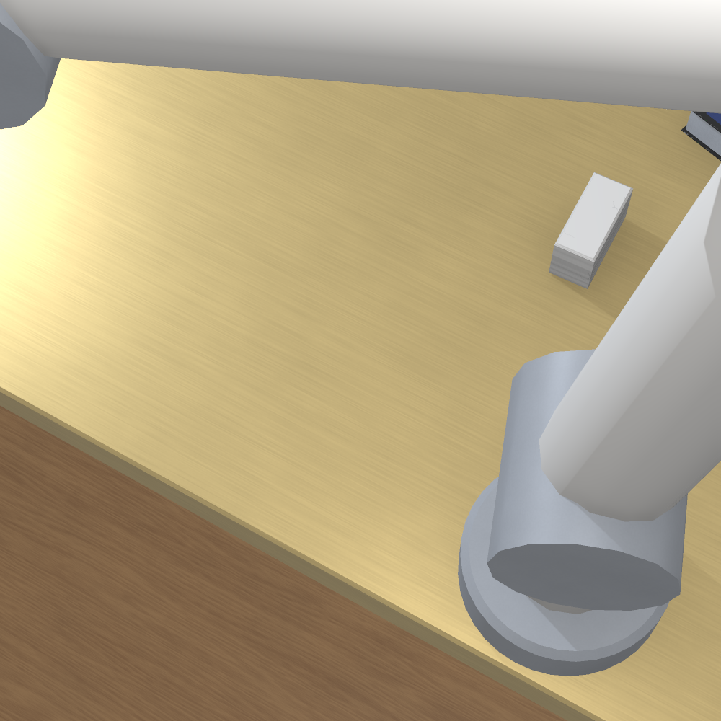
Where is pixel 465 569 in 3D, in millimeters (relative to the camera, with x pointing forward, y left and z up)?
(695, -51, -101)

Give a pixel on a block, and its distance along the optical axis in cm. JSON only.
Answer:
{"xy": [590, 230], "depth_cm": 78.2}

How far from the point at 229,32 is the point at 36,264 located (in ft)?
1.404

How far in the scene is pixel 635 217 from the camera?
0.822 m

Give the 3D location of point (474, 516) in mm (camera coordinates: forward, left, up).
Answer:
(705, -56, -77)

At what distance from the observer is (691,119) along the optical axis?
837mm

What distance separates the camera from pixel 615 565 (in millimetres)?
575

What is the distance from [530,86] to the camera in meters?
0.378

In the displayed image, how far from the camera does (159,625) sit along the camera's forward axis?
4.838 ft

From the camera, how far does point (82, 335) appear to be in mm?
794

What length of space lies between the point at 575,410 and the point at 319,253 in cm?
30.5

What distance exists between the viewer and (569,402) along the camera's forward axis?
0.550 metres

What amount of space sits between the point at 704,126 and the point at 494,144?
0.400 feet

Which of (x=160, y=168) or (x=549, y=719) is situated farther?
(x=549, y=719)

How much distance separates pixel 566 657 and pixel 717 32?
40.4cm

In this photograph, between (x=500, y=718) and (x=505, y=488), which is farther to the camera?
(x=500, y=718)

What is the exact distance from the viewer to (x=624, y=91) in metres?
0.364

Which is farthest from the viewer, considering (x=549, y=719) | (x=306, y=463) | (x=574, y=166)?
(x=549, y=719)
